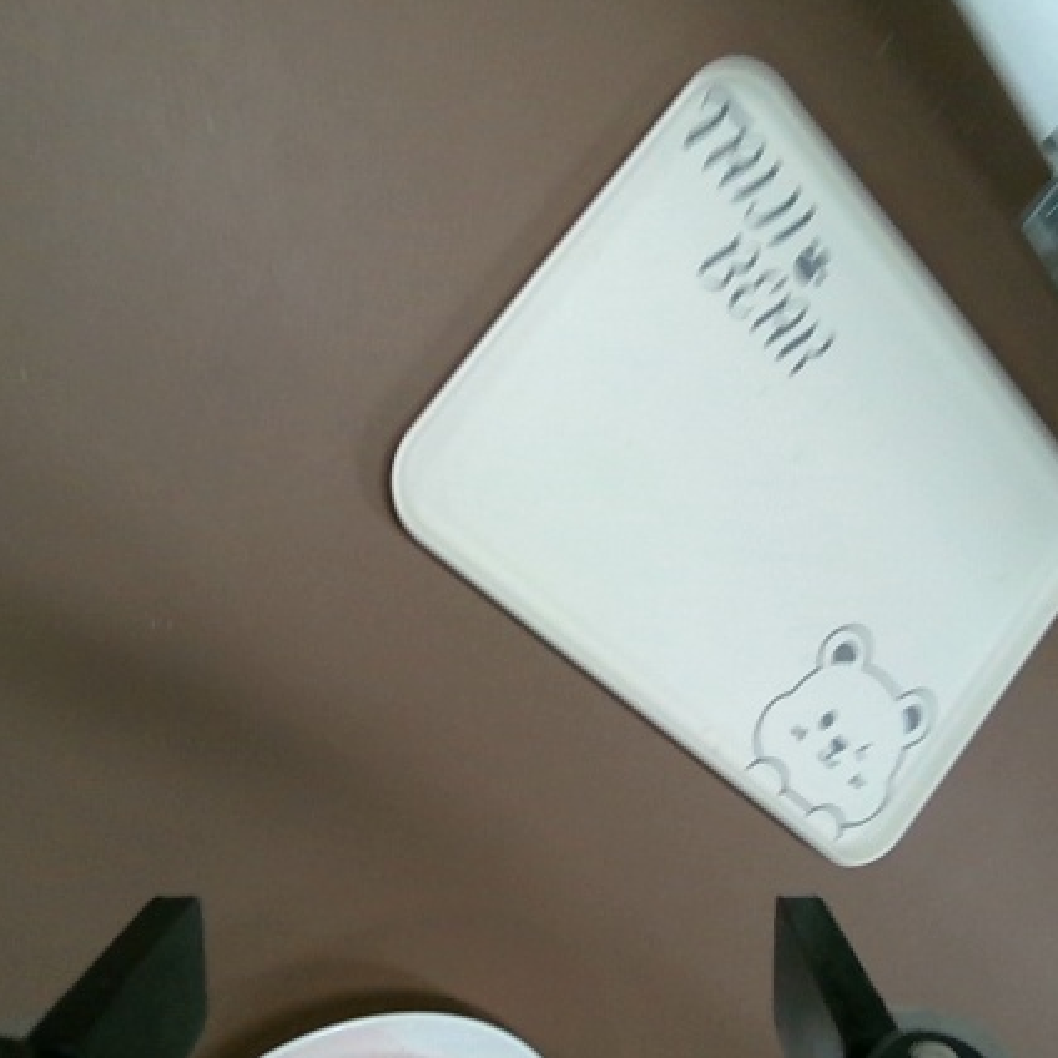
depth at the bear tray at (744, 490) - 493 millimeters
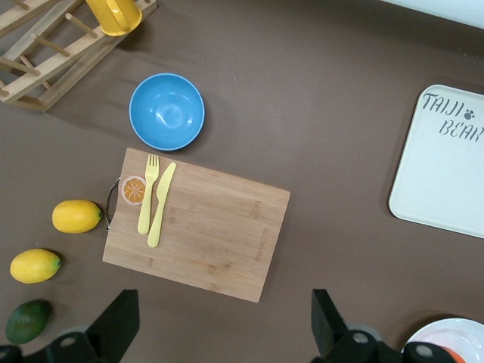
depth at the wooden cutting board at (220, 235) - 582 millimeters
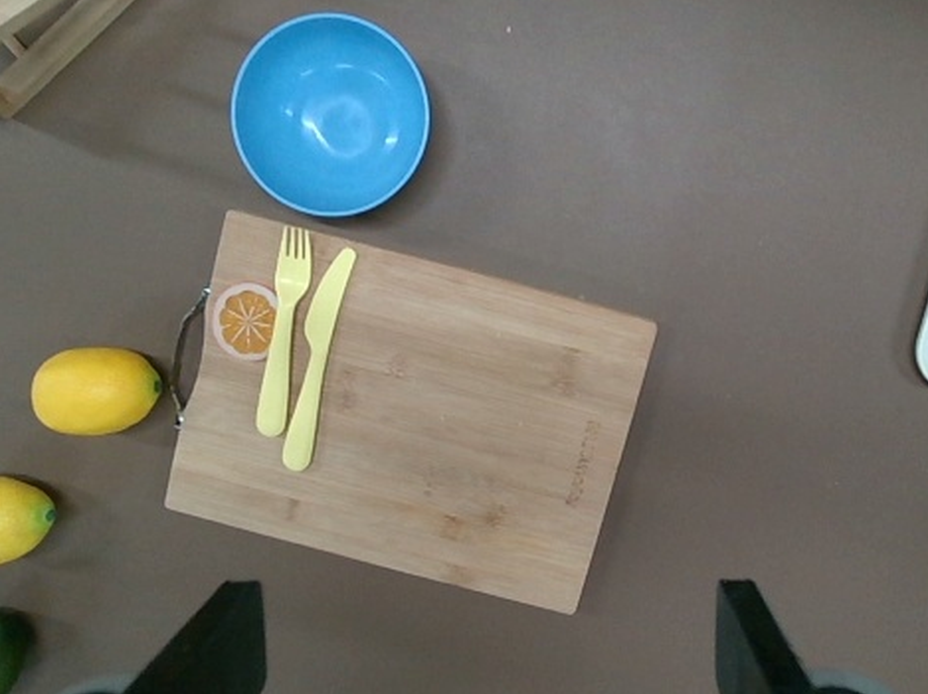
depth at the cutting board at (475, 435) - 579 millimeters
